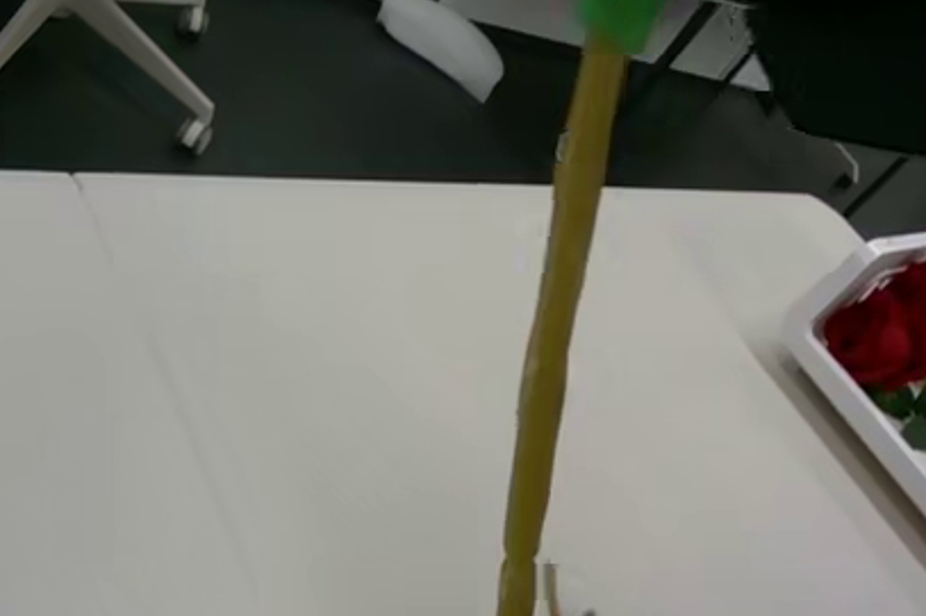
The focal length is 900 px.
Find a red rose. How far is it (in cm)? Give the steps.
Location: (877, 342)
Endpoints: (848, 305), (914, 380)
Size in pixels = √((914 − 848)² + (380 − 305)²) = 100 px
Actual size ≈ 7.8 cm
Depth = focal length × actual size ÷ size in pixels = 900 × 7.8 ÷ 100 = 70.2 cm
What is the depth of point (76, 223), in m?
0.441
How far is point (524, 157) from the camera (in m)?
2.332
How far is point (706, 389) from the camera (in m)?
0.648
